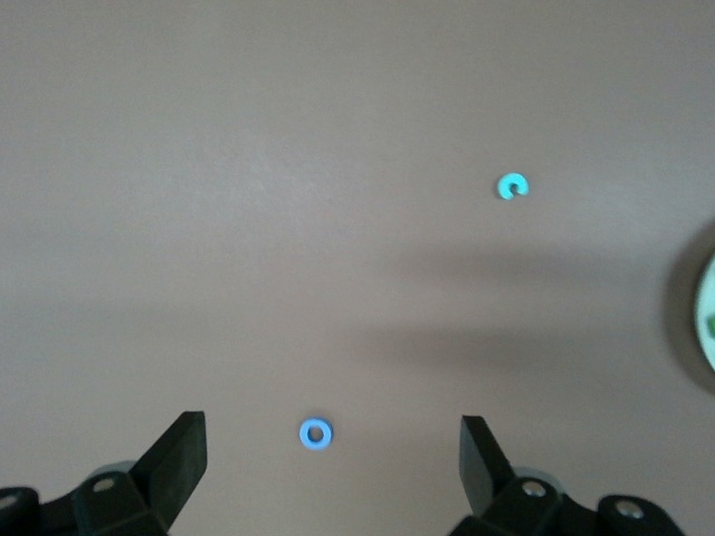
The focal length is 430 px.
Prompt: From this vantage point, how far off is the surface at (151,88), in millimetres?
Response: 417

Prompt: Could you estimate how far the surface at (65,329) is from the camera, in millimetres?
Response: 451

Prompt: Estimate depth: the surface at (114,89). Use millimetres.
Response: 419

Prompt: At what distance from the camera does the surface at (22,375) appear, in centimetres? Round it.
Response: 46

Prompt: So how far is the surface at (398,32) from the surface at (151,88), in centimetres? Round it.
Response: 24

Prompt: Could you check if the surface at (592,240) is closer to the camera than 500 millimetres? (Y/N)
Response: Y

